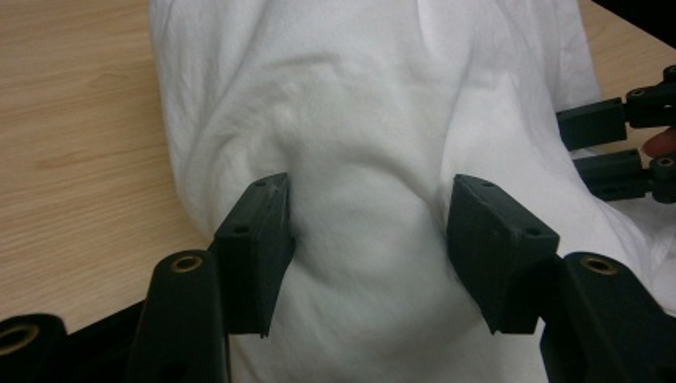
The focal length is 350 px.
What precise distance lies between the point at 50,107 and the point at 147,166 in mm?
74

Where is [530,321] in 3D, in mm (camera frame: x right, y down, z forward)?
(41, 27, 73)

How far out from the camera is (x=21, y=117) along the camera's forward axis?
0.607ft

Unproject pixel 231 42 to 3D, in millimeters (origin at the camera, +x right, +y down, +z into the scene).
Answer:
(-37, -53, 121)

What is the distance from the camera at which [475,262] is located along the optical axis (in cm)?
8.3

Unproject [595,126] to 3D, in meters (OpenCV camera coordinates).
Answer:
(0.146, -0.037, 0.194)

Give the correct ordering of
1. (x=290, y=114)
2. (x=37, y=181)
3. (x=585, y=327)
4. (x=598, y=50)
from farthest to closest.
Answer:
(x=598, y=50) → (x=37, y=181) → (x=290, y=114) → (x=585, y=327)

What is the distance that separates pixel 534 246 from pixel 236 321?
6.3 cm

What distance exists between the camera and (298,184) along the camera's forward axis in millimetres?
104

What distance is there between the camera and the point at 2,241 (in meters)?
0.14

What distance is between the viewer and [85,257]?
143 millimetres

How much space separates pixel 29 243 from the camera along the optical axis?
0.473ft

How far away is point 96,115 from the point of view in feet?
0.63

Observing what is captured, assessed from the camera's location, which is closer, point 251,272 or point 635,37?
point 251,272

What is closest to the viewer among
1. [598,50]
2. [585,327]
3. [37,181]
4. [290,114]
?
[585,327]

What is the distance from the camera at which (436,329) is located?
0.10 m

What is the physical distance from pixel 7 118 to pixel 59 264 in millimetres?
102

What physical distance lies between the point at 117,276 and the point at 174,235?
2.7cm

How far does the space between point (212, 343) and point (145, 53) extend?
0.794 feet

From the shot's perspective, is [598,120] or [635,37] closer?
[598,120]

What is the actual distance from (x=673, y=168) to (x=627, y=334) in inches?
5.35

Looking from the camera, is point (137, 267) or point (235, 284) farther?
point (137, 267)

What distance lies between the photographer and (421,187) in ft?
0.33
